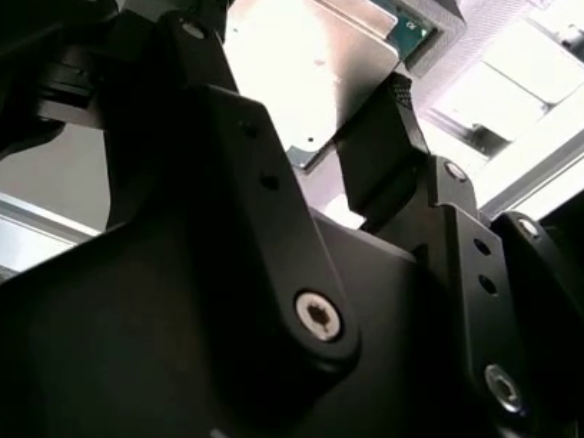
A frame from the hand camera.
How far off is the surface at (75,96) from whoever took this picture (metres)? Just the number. 0.108
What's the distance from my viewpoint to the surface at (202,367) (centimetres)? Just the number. 6.8
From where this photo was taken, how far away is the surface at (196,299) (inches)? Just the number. 2.9
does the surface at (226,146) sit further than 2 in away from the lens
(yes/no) yes
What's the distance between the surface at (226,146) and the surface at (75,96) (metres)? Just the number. 0.042
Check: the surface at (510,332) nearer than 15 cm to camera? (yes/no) yes
